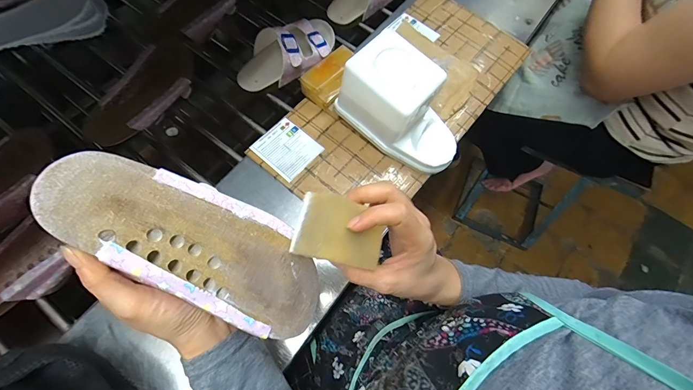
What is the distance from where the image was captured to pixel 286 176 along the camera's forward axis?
46.5cm

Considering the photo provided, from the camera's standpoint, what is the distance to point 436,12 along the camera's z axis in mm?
604

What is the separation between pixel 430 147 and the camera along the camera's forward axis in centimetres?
46.5

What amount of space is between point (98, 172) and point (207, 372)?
0.170 meters

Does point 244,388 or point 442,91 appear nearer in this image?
point 244,388

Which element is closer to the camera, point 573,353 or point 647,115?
point 573,353

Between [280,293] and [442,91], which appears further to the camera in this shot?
[442,91]

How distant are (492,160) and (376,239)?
0.935 metres

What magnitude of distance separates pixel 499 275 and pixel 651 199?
5.367ft

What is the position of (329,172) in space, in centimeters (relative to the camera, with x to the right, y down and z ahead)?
(-2.5, -3.4, 47.2)

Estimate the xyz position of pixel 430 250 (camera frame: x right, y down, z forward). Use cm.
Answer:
(7.0, 4.6, 26.5)

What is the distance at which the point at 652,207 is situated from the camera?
4.543ft

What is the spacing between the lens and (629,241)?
1328 mm

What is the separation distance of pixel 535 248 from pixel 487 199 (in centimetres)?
28.2

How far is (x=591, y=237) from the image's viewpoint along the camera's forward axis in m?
1.314

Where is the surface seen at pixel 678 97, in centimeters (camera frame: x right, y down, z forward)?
(54.5, -16.1, 51.5)

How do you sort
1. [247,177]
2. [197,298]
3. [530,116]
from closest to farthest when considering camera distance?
[197,298], [247,177], [530,116]

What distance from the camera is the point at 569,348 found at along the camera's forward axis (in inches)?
7.32

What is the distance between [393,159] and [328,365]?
30.0 cm

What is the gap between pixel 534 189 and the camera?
53.79 inches

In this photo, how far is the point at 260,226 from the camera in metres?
0.270

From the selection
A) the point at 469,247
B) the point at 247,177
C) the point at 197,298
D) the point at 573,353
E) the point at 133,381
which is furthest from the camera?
the point at 469,247

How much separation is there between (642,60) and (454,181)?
887mm
